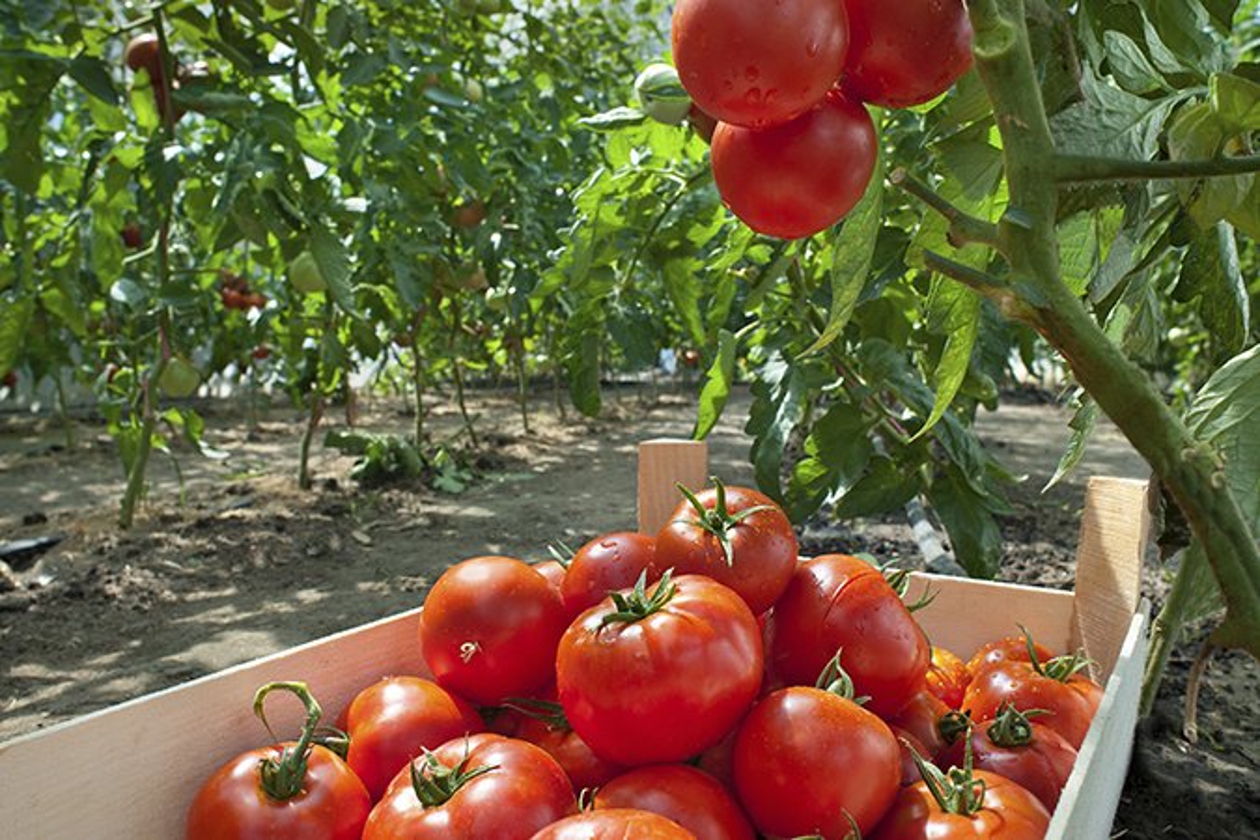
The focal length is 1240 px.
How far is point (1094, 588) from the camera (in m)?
0.648
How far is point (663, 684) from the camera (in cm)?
46.8
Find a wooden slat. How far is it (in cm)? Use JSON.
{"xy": [1109, 566], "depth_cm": 63.6}
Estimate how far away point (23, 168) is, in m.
1.043
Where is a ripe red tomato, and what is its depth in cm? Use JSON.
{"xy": [659, 671], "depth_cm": 47.0}
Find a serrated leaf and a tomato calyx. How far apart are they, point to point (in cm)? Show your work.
Serrated leaf: pixel (715, 385), depth ~ 77.4 cm
Tomato calyx: pixel (294, 756), depth ~ 50.6 cm
Difference across the image ~ 24.8 cm
Depth difference = 77.4 - 50.6 = 26.8 cm
Straight-line distance = sqrt(difference across the image**2 + depth difference**2) = sqrt(24.8**2 + 26.8**2) = 36.5 cm
